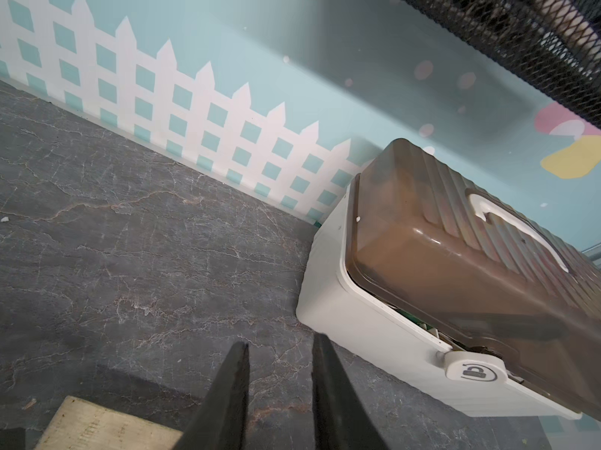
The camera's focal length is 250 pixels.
Quick check: how far is pixel (x=181, y=139) from the brown lid near (x=467, y=273), in cm?

45.2cm

what depth is the brown lid near (x=467, y=273) at
(Unit: cm)

23.7cm

Of pixel (x=330, y=33) and pixel (x=268, y=212), which is a longer way from the camera?

pixel (x=268, y=212)

Compare the depth of pixel (x=181, y=139) and pixel (x=298, y=324). Which is farther?

pixel (x=181, y=139)

Distance of pixel (x=104, y=77) from the lens, in cm?

37.0cm

need distance pixel (x=330, y=33) to pixel (x=275, y=75)
(Unit: cm)

8.7cm

What's the z-distance of pixel (x=275, y=75) from the camera, in cm?

36.1cm

Does pixel (x=151, y=160) lie beyond 50cm of the camera? (yes/no)

no

